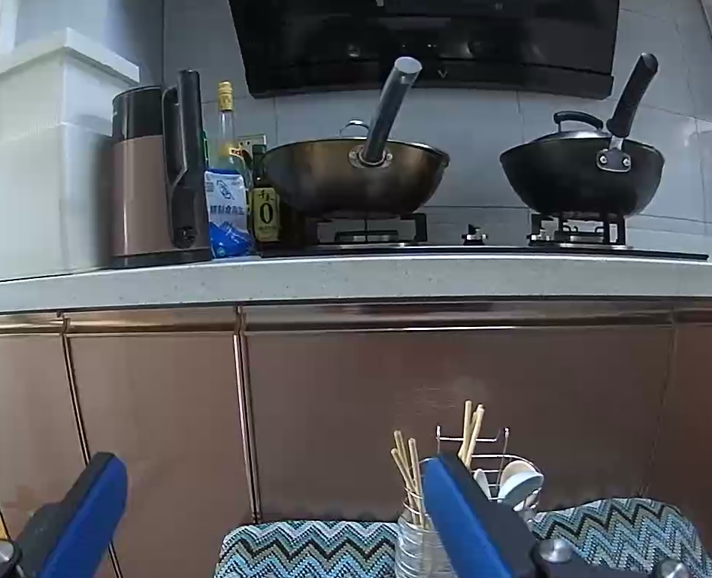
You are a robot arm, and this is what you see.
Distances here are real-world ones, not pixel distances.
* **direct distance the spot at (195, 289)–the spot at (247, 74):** 685 mm
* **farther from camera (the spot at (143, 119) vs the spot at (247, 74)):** The spot at (247, 74)
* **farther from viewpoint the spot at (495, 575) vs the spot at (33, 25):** The spot at (33, 25)
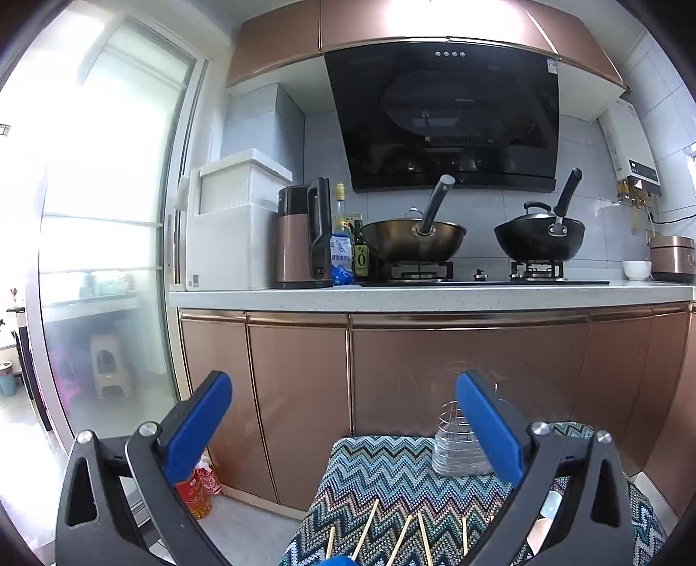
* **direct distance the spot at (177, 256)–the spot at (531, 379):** 1151 mm
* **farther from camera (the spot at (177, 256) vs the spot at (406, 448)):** The spot at (177, 256)
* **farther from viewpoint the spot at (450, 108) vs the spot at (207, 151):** The spot at (207, 151)
